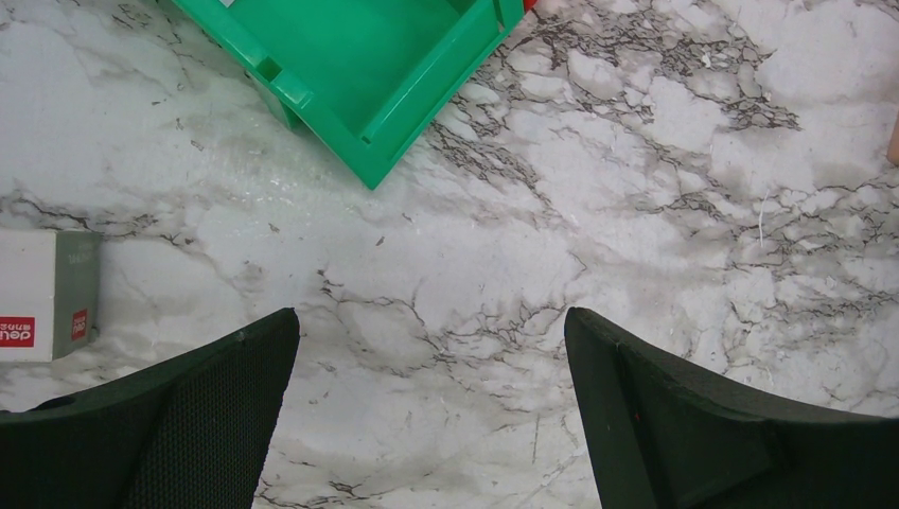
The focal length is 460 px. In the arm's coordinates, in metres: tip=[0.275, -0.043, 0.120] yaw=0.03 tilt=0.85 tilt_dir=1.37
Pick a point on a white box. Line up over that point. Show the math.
White box: pixel (48, 259)
Spot straight below the gripper: (388, 283)
Gap right in the picture ~ -0.143 m
Gap up in the picture ~ 0.017 m
Picture right, in the arm's axes = (cos(yaw), sin(yaw)) = (cos(0.03), sin(0.03)) = (1.000, 0.030)
Picture up, in the arm's axes = (-sin(yaw), cos(yaw)) = (-0.030, 1.000)
Move = gap right * picture right + gap up * picture up = -0.143 * (1.000, 0.030) + 0.017 * (-0.030, 1.000) = (-0.144, 0.013) m
Target = tip + move = (0.275, -0.043) + (-0.144, 0.013) = (0.131, -0.030) m
Length of the move = sqrt((-0.144)**2 + 0.013**2) = 0.145 m
Lined up before the move (within 0.02 m)? 0.145 >= 0.02, so no
